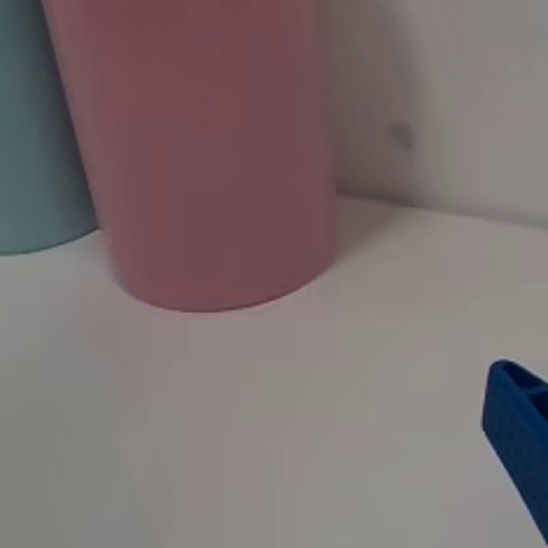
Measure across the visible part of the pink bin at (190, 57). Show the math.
Physical span ≈ 14.1 cm
Edge pixels: (72, 111), (319, 80)
Span in pixels = √((319 - 72)² + (111 - 80)²) = 249 px
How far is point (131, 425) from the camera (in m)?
0.46
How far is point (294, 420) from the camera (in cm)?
44.3
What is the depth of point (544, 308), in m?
0.48
